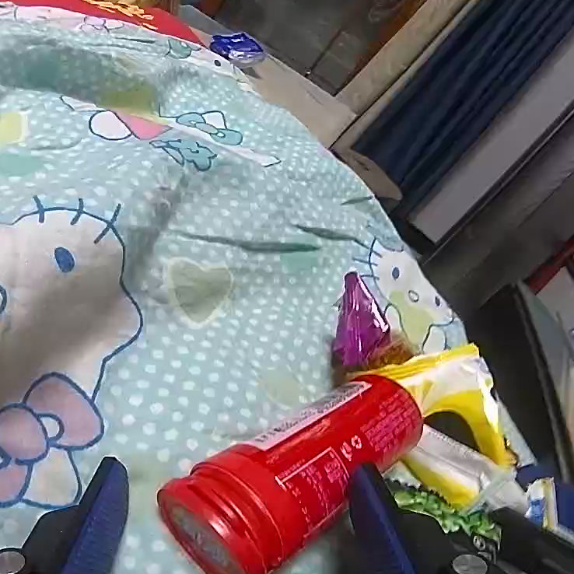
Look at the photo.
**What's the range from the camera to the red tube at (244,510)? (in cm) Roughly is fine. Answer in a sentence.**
The depth of the red tube at (244,510) is 11 cm.

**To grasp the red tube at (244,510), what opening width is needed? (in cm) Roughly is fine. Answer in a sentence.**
Side to side, the width of the red tube at (244,510) is about 3 cm.

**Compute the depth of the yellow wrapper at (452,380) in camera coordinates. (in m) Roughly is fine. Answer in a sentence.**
In this image, the depth of the yellow wrapper at (452,380) is roughly 0.18 m.

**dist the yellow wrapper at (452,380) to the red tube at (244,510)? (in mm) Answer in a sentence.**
The direct distance between the yellow wrapper at (452,380) and the red tube at (244,510) works out to 119 mm.

